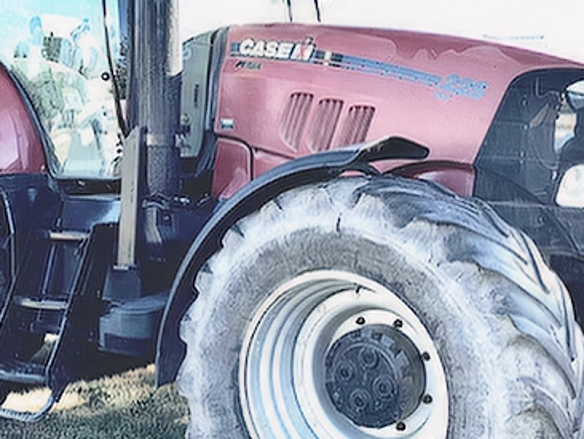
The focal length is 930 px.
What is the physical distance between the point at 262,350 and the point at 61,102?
5.35 ft

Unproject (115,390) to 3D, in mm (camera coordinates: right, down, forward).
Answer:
(-882, 853, 4697)

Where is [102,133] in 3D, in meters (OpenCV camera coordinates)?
(-0.81, -0.37, 3.99)

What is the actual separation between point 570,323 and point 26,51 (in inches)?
103

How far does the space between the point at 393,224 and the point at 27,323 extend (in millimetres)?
1818

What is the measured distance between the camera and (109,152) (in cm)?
397

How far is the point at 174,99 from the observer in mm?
3456

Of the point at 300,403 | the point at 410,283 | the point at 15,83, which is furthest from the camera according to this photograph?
the point at 15,83

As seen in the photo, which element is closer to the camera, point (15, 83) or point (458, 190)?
point (458, 190)

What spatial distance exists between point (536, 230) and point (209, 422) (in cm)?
130

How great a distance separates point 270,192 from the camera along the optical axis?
304cm

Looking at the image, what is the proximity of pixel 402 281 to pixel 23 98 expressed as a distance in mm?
2148

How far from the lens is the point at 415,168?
3220mm

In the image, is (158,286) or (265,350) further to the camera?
(158,286)

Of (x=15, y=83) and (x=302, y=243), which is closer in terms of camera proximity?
(x=302, y=243)

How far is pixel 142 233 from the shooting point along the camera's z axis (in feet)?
11.5

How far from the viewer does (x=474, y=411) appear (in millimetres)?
2540

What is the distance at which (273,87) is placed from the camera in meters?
3.48

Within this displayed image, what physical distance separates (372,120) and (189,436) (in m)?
1.24

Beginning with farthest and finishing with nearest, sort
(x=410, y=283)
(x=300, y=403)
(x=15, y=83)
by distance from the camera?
(x=15, y=83)
(x=300, y=403)
(x=410, y=283)

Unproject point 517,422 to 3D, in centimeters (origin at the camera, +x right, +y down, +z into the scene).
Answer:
(60, 54, 245)

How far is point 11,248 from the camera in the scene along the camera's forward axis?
3860 millimetres

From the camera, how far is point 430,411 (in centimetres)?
288
